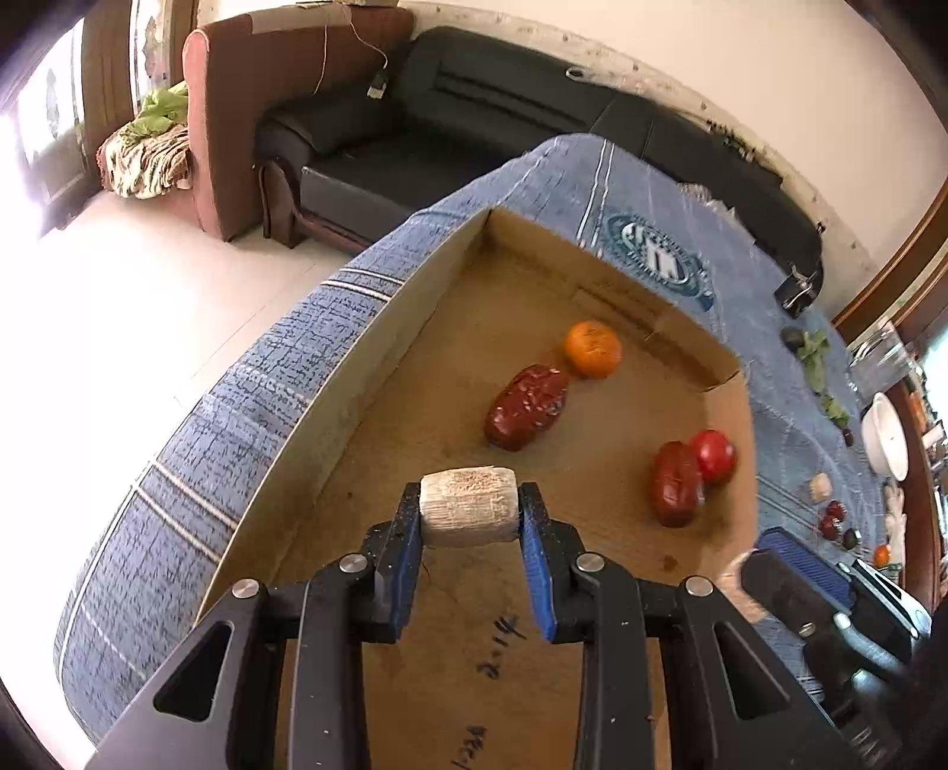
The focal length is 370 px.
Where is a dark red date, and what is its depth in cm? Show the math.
Pixel: (525, 410)
Edge pixels: (505, 388), (549, 427)
Apparent span = √((549 - 505)² + (427 - 388)²) = 59 px
Actual span ≈ 2.5 cm
Depth = focal length · actual span / apparent span = 370 · 2.5 / 59 = 15.7 cm
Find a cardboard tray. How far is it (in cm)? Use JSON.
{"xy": [492, 303], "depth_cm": 20.9}
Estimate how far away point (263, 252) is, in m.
1.16
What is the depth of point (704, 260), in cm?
36.0
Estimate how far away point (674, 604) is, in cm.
6.3
